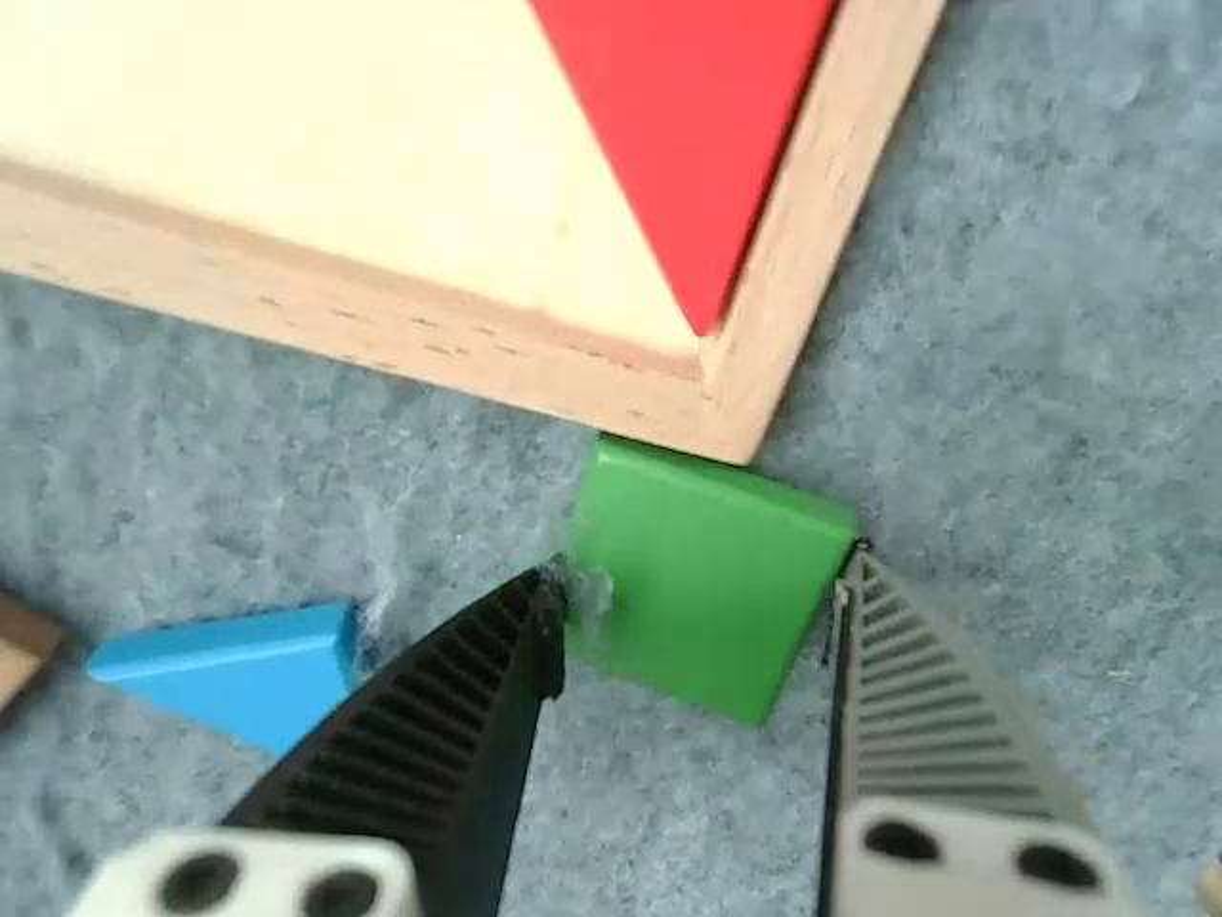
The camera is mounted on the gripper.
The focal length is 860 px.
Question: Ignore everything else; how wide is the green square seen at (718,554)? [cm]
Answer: 3.6

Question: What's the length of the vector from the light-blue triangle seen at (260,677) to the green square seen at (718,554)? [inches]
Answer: 2.6

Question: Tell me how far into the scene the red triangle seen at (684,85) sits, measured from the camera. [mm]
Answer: 90

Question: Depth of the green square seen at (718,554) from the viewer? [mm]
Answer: 117

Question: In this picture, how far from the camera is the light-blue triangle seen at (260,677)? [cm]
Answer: 11.9

